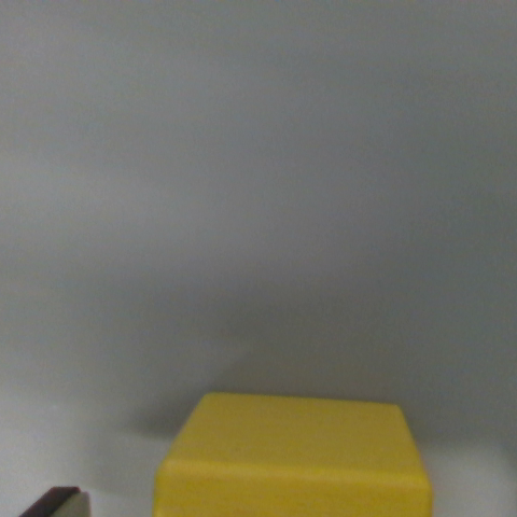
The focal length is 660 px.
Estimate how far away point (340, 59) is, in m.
0.141
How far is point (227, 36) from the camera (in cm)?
14.1
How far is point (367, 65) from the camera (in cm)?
14.1
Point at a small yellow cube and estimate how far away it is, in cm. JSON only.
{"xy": [251, 455], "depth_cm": 10.8}
